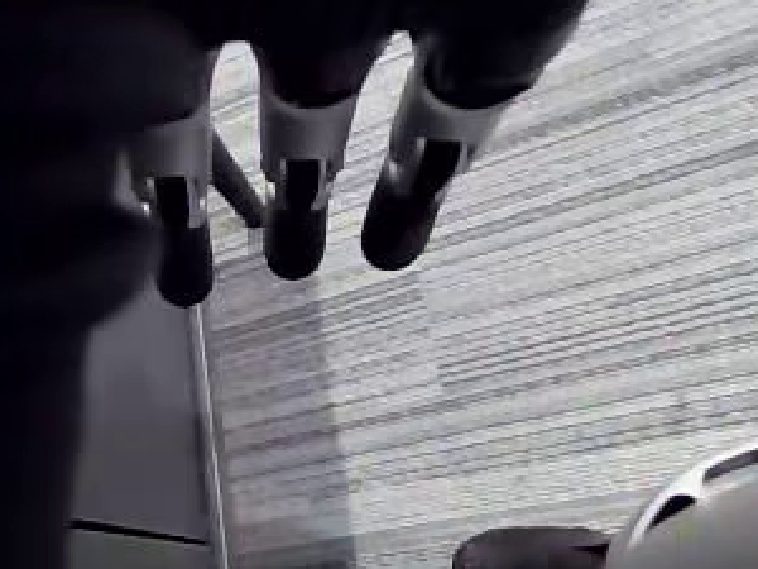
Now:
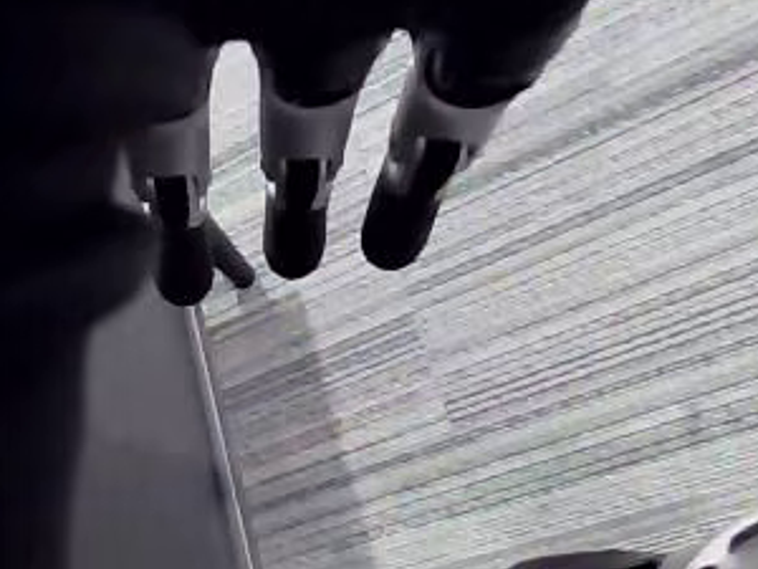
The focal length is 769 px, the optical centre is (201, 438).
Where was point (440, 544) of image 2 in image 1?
[415, 504]
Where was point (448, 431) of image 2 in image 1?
[438, 394]
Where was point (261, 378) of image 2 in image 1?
[261, 321]
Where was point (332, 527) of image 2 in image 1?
[312, 476]
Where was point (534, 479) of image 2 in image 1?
[515, 450]
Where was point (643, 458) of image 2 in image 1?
[624, 442]
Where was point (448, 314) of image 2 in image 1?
[454, 277]
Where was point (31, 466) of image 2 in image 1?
on the gripper
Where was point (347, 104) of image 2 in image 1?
on the gripper
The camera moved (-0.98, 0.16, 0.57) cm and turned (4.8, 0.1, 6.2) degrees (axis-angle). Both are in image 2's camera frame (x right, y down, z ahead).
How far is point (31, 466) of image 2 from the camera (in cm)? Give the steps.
Same point in image 1: it moves with the camera, so can't triangulate
Depth by eye: about 7.1 cm
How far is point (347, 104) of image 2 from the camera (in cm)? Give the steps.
Same point in image 1: it moves with the camera, so can't triangulate
Depth by eye: about 13.0 cm
